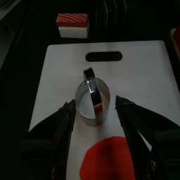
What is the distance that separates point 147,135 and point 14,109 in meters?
0.24

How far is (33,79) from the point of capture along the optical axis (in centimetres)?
24.8

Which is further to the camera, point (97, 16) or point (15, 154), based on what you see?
point (97, 16)

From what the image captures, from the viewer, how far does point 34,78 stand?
0.818ft

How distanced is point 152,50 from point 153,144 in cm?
22.6

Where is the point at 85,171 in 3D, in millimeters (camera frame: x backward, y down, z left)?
(-162, 91, 6)

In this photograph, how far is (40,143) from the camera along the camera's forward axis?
71mm

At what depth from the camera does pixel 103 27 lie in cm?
29.2

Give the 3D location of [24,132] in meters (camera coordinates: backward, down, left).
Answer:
(-0.202, 0.059, 0.121)

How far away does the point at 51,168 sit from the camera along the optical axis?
0.07m

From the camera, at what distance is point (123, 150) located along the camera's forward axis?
6.60 inches

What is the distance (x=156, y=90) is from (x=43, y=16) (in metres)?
0.35

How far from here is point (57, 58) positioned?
10.47 inches

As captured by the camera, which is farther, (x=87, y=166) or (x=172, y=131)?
(x=87, y=166)

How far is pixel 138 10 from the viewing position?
30.9 cm

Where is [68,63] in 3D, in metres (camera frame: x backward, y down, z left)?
(-0.257, -0.046, 0.048)

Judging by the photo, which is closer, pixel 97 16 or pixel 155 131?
pixel 155 131

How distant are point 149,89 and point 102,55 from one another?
0.375ft

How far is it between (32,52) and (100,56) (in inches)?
6.93

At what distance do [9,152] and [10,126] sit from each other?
0.123 ft

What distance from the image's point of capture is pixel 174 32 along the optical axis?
0.24m

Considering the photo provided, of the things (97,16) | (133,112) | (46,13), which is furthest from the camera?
(46,13)

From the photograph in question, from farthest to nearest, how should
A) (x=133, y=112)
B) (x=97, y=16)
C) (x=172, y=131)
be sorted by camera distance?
(x=97, y=16)
(x=133, y=112)
(x=172, y=131)
